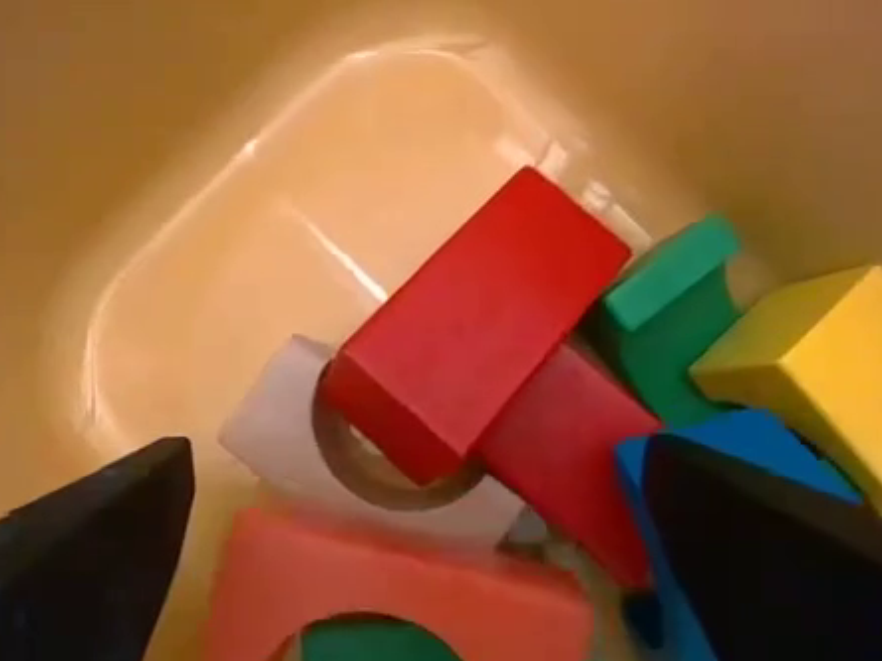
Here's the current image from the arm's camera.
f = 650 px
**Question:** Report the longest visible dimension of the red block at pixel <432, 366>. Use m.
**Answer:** Looks like 0.062 m.

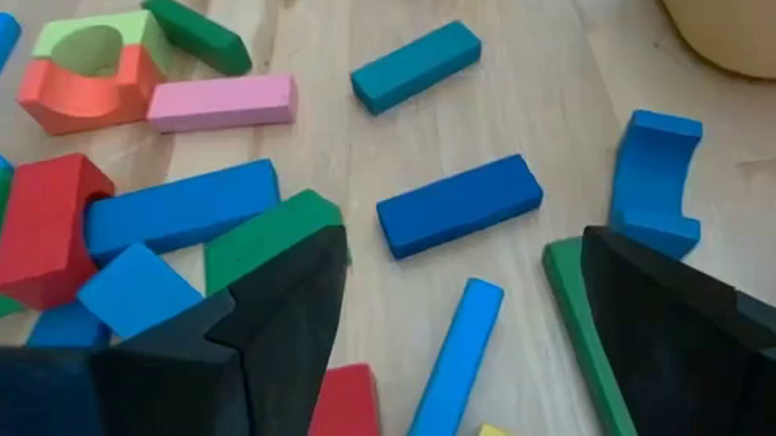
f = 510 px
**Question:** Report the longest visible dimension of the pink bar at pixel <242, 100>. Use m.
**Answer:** Looks like 0.077 m.

